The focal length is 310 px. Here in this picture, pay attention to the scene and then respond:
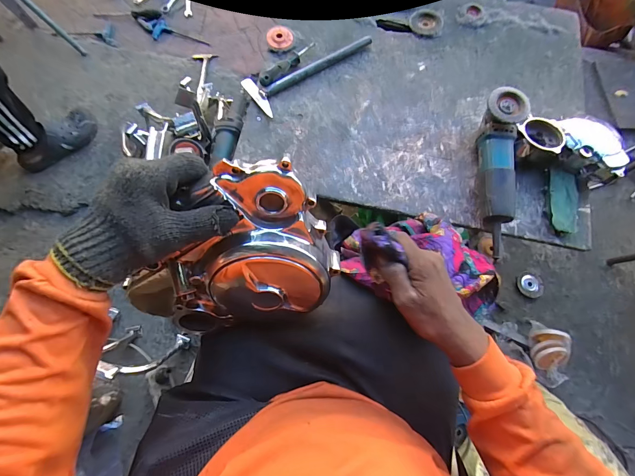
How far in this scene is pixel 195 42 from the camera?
1.319m

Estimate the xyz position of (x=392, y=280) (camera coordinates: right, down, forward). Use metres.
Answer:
(0.081, 0.046, 0.328)

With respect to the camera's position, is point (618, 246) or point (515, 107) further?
point (618, 246)

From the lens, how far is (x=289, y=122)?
2.292 ft

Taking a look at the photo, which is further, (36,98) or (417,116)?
(36,98)

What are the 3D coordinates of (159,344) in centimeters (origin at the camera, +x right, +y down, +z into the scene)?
(-46.1, 31.2, 92.5)

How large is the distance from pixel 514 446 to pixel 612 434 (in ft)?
3.409

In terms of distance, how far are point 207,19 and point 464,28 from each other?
1104mm

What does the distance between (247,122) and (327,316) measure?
1.592 feet

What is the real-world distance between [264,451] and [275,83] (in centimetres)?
69.6

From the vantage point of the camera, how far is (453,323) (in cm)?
31.6

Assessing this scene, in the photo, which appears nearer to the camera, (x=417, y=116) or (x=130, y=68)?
(x=417, y=116)

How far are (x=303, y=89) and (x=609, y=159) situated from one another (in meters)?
0.686

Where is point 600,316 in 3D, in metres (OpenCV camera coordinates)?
(0.954, 0.262, 1.005)

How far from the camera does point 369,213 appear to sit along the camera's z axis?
0.970 m

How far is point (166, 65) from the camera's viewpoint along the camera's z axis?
1.235 metres

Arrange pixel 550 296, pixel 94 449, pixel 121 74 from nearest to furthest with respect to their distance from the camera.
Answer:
pixel 94 449
pixel 550 296
pixel 121 74

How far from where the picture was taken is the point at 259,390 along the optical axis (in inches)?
15.95

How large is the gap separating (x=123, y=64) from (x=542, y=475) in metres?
1.658

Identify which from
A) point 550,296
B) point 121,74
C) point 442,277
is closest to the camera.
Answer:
point 442,277

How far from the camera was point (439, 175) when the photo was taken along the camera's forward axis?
0.665 m

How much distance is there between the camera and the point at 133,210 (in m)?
0.277

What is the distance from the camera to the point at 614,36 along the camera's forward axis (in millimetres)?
1406
